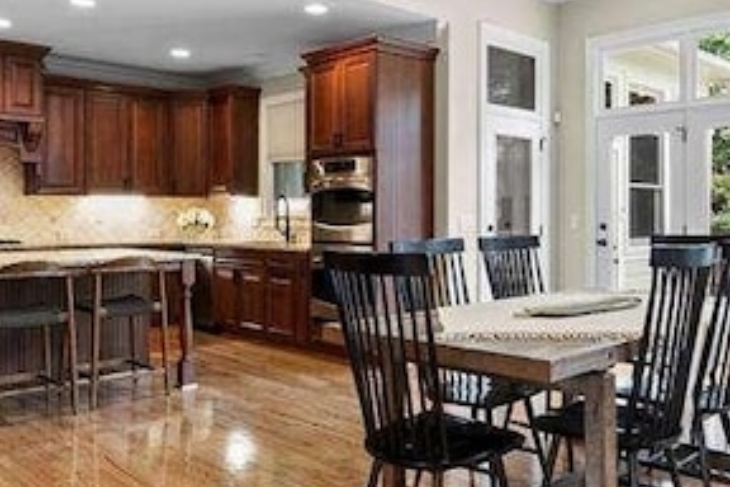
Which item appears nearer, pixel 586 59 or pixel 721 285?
pixel 721 285

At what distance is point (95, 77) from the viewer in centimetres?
806

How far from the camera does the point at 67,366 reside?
513 centimetres

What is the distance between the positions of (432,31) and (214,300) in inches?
137

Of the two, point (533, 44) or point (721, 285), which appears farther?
point (533, 44)

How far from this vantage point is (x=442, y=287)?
422 centimetres

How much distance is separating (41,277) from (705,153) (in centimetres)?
476

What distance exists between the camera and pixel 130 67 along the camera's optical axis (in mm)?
8327

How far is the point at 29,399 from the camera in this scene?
509 centimetres

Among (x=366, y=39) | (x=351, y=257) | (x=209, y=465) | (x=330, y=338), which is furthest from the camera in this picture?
(x=366, y=39)

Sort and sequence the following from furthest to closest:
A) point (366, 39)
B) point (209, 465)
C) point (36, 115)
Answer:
point (36, 115), point (366, 39), point (209, 465)

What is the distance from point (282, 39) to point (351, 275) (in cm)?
471

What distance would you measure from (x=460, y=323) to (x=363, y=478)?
105 cm

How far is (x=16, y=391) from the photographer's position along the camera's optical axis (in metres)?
4.97

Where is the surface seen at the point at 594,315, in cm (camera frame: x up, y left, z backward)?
(-28, -91, -302)

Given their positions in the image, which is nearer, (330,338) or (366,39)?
(330,338)

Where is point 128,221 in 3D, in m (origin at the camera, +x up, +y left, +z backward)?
(0.24, 2.51, -8.41)

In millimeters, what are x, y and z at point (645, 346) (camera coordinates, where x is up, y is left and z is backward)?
(-332, -919, -2497)

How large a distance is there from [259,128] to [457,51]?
2.98 meters

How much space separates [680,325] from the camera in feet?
8.27

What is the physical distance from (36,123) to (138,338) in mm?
2625

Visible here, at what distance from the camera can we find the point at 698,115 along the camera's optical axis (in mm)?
5767

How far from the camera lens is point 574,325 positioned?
2.77 metres
